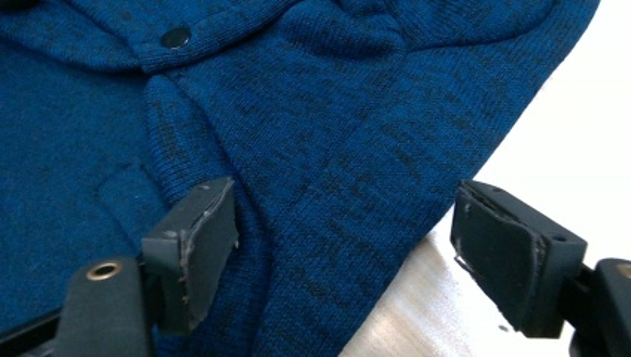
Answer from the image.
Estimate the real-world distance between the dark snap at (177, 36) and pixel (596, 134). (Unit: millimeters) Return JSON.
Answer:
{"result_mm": 175}
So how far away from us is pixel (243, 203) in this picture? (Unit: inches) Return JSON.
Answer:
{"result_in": 3.8}
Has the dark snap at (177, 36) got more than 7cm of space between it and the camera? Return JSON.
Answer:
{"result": true}
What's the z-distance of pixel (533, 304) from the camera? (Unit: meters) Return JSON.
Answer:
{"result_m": 0.065}
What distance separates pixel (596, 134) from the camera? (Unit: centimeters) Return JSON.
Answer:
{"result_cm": 12.9}
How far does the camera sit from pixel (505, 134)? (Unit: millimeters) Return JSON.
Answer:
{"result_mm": 110}
